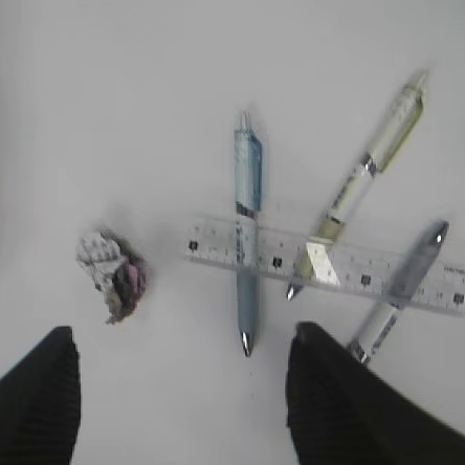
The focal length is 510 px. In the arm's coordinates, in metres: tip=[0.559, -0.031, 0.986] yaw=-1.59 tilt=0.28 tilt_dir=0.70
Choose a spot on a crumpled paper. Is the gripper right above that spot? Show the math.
Crumpled paper: at (112, 274)
Spot straight below the gripper: (234, 207)
Gap right in the picture ~ -0.069 m
Gap up in the picture ~ -0.037 m
Picture right, in the arm's axes = (cos(yaw), sin(yaw)) = (cos(-1.59), sin(-1.59)) = (-0.019, -1.000)
Picture up, in the arm's axes = (-sin(yaw), cos(yaw)) = (1.000, -0.019)
Move = gap right * picture right + gap up * picture up = -0.069 * (-0.019, -1.000) + (-0.037) * (1.000, -0.019) = (-0.036, 0.070) m
New position = tip + move = (0.559, -0.031) + (-0.036, 0.070) = (0.523, 0.039) m
Distance to move = sqrt((-0.036)**2 + 0.070**2) = 0.079 m
Lined up (within 0.02 m)? 0.079 >= 0.02, so no
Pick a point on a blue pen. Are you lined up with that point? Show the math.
Blue pen: at (246, 231)
Spot straight below the gripper: (234, 207)
Gap right in the picture ~ 0.007 m
Gap up in the picture ~ -0.013 m
Picture right, in the arm's axes = (cos(yaw), sin(yaw)) = (cos(-1.59), sin(-1.59)) = (-0.019, -1.000)
Picture up, in the arm's axes = (-sin(yaw), cos(yaw)) = (1.000, -0.019)
Move = gap right * picture right + gap up * picture up = 0.007 * (-0.019, -1.000) + (-0.013) * (1.000, -0.019) = (-0.013, -0.007) m
New position = tip + move = (0.559, -0.031) + (-0.013, -0.007) = (0.546, -0.038) m
Distance to move = sqrt((-0.013)**2 + (-0.007)**2) = 0.015 m
Lined up (within 0.02 m)? 0.015 < 0.02, so yes
